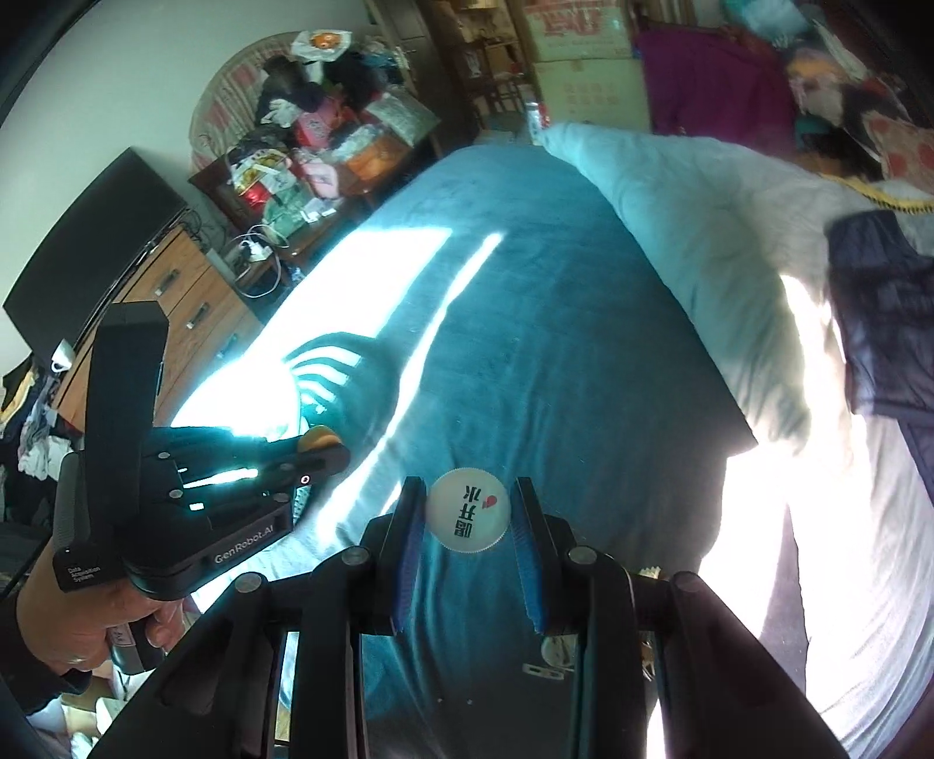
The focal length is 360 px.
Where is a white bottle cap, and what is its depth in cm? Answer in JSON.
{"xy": [470, 517], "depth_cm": 10.8}
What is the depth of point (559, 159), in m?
0.804
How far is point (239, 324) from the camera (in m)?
1.122
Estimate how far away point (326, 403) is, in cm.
53.8
